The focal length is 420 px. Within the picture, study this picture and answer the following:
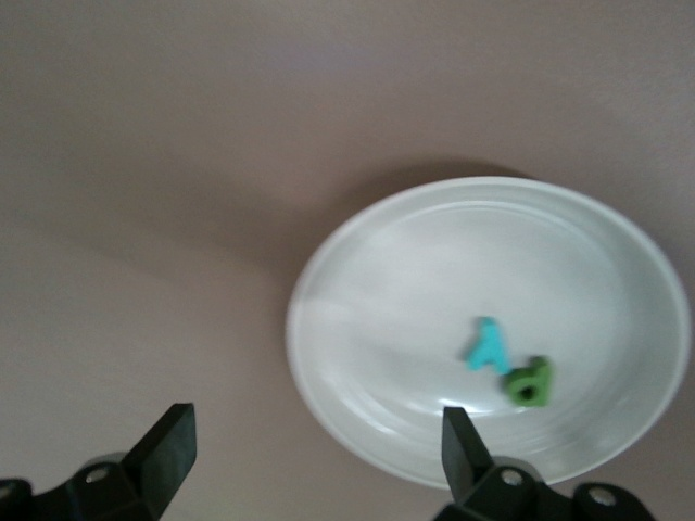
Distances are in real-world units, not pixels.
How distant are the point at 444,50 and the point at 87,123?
0.625ft

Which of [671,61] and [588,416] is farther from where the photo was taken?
[588,416]

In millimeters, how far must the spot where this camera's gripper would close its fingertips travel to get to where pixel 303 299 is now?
74

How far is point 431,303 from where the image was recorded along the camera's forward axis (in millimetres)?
231

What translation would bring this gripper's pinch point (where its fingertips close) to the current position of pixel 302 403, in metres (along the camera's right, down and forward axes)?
(-0.022, 0.036, 0.122)

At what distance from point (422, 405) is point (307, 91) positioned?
7.64 inches

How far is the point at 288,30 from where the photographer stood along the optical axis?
0.192 metres

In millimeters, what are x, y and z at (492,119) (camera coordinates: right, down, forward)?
(66, -66, 193)

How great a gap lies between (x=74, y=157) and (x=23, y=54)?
54 mm

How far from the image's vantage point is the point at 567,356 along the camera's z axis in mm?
232

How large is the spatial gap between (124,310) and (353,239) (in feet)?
0.566

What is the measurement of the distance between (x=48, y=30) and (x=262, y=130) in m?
0.118

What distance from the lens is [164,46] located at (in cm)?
20.3

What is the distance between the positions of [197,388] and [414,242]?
0.191m

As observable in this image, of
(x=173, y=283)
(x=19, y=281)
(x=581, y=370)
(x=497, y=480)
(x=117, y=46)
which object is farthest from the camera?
(x=19, y=281)

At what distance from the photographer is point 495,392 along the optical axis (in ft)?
0.821

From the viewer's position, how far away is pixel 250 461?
32.0 centimetres

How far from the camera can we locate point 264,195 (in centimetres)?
22.7

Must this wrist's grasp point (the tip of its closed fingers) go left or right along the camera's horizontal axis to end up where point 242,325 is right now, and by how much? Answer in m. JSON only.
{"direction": "left", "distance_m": 0.057}

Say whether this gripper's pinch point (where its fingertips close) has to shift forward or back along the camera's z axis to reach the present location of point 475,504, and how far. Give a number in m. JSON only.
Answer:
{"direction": "back", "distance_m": 0.071}

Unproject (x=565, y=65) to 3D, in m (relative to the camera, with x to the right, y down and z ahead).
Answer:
(0.093, -0.085, 0.180)

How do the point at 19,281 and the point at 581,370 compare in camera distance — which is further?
the point at 19,281

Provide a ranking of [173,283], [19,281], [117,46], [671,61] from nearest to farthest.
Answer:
[671,61], [117,46], [173,283], [19,281]

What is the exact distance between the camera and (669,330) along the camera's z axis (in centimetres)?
19.9

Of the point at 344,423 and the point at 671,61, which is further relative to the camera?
the point at 344,423

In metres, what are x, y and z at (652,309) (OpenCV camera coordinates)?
(0.145, 0.023, 0.200)

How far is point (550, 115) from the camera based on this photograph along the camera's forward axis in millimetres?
189
